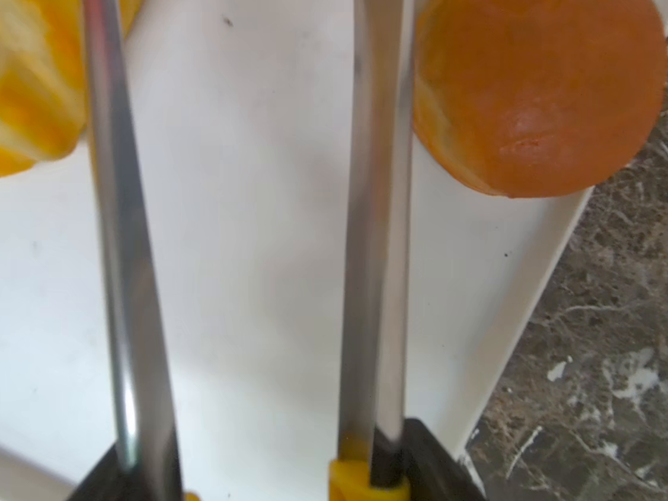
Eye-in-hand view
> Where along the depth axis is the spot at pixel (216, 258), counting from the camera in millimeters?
152
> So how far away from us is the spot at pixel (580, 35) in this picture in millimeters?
143
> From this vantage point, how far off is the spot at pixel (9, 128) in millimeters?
95
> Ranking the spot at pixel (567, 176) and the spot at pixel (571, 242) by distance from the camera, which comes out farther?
spot at pixel (571, 242)
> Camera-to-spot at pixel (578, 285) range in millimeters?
211
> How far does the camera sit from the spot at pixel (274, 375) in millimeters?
165
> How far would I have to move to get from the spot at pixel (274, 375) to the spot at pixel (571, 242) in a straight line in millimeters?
151
